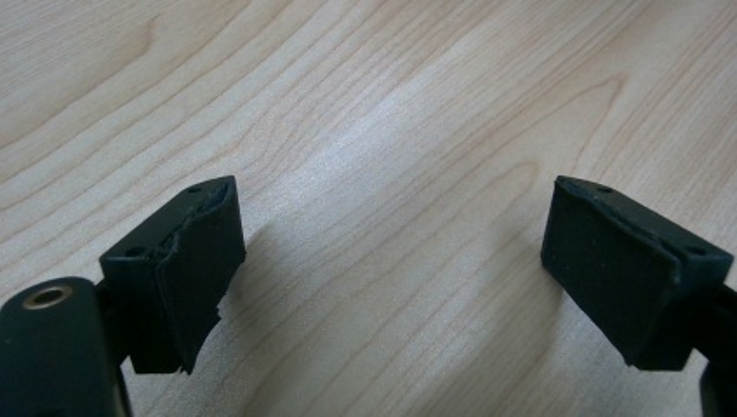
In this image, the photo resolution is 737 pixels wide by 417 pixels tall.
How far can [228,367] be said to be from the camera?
9.2 cm

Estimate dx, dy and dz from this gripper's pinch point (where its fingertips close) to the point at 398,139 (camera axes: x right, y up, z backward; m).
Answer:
(0.000, 0.023, -0.006)

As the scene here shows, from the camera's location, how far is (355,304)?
0.098 meters

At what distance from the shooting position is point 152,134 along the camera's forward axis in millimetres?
116

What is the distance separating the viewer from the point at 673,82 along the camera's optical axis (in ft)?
0.424

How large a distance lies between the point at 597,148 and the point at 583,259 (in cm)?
5.4

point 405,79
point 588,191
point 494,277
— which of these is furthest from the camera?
point 405,79

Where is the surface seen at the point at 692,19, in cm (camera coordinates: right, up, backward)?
(12.2, 7.1, -14.2)

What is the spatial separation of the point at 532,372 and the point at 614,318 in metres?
0.028

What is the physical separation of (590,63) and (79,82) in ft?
0.573

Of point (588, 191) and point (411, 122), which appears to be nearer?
point (588, 191)

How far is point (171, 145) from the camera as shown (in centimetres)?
11.5

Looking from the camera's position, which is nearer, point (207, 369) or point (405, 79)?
point (207, 369)

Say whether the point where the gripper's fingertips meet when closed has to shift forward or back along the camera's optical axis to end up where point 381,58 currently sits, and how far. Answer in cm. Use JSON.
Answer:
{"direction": "forward", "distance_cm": 1.9}

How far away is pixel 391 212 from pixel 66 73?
11.9 cm

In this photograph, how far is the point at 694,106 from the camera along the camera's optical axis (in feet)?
0.410

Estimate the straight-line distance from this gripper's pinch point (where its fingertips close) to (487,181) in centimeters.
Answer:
2.8

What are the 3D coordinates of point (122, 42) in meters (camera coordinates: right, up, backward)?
(-0.086, 0.058, -0.131)

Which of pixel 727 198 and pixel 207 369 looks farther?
pixel 727 198

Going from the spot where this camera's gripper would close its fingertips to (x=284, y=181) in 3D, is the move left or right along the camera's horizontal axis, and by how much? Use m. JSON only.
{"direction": "left", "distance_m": 0.035}

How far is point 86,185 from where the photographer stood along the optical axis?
10.9 centimetres

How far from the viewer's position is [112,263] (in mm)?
59

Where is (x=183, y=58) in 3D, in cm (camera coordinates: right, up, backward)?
(-6.4, 5.2, -12.9)

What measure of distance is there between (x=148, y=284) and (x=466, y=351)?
0.239 feet

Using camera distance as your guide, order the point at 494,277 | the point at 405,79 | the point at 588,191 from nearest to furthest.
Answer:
1. the point at 588,191
2. the point at 494,277
3. the point at 405,79

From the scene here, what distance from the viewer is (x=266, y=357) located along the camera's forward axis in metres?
0.093

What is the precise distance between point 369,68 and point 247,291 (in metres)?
0.082
